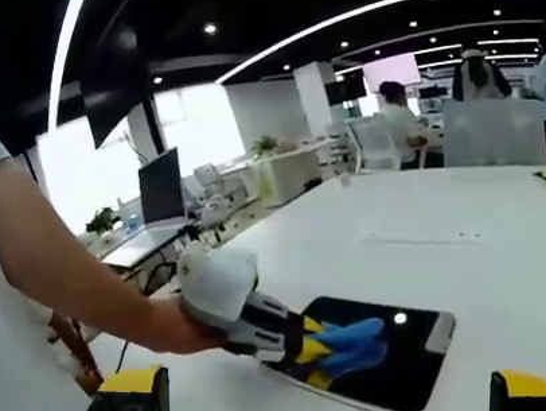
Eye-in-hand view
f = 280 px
(1) At what distance from the camera does the surface at (495, 209) appear? Tell me briefly.
Solution: Around 0.51 m.
(2) How far from the camera would you say the surface at (335, 86) is? Tell me briefly.
Solution: Maybe 3.79 m.
(3) What depth would a depth sensor at the camera report for the surface at (192, 82)? Answer in a sentence.
Solution: I'd say 4.99 m.
(4) How far away from the viewer does the surface at (209, 58) sit? Answer in a sentence.
Solution: I'd say 4.24 m.
(5) Less than 4 m between the lens and the surface at (240, 113)? (Y/N)
Solution: N
